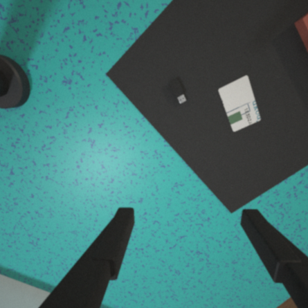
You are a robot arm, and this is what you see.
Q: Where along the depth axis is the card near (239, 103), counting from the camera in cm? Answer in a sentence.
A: The card near (239, 103) is at a depth of 31.8 centimetres.
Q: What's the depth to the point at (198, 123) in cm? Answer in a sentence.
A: The point at (198, 123) has a depth from the camera of 33.9 centimetres.
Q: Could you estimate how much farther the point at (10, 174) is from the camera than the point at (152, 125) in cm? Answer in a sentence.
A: The distance from the camera to the point at (10, 174) exceeds that to the point at (152, 125) by 7.3 centimetres.
